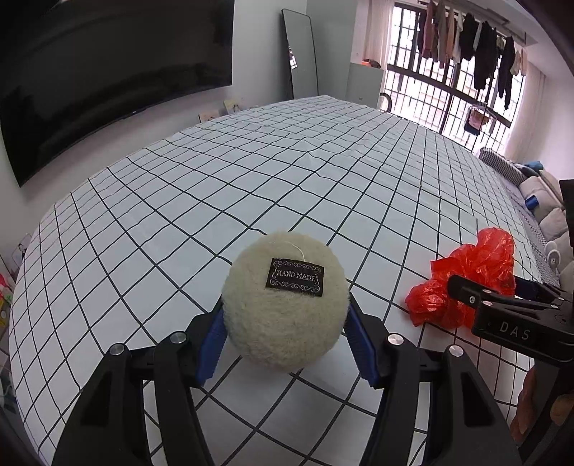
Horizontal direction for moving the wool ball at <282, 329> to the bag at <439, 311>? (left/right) Right
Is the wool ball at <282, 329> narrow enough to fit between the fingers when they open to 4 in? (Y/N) Y
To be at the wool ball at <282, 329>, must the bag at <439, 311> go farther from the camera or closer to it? Closer
